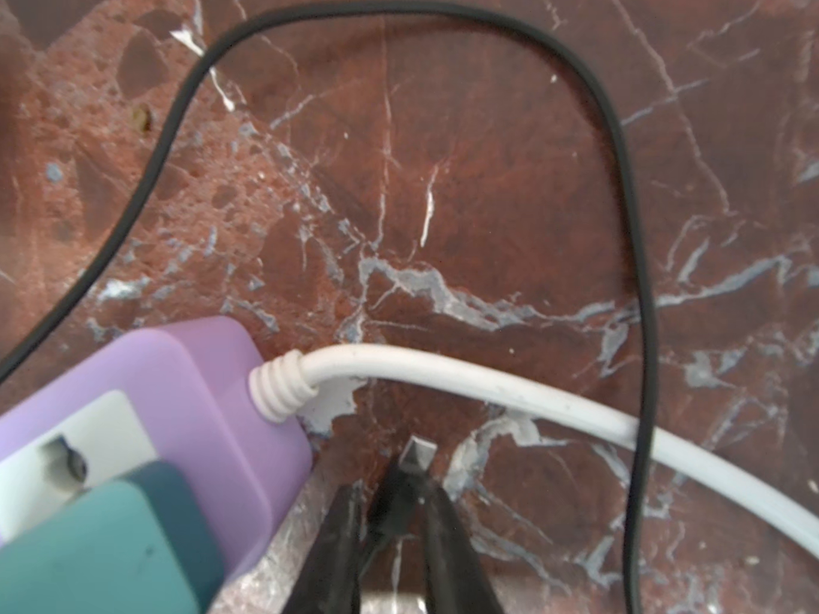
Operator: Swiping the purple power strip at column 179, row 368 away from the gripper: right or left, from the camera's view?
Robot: Left
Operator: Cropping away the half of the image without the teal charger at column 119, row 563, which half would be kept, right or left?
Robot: Left
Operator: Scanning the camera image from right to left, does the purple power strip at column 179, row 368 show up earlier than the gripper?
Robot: No
